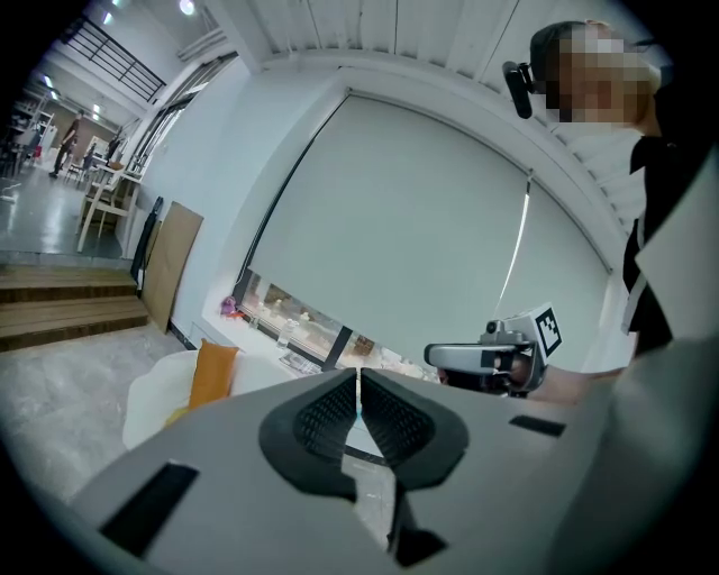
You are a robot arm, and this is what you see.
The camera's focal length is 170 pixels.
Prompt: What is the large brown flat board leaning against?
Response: The white wall

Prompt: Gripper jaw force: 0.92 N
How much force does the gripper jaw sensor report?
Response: 0.92 N

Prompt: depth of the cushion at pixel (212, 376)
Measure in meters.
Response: approx. 0.587 meters

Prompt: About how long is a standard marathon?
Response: A marathon is about 42.2 kilometres long.

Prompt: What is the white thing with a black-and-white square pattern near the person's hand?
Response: It's a block with a printed visual marker on it.

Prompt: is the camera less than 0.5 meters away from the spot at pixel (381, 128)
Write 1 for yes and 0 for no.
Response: 0

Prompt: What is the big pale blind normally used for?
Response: Blocking light from the window

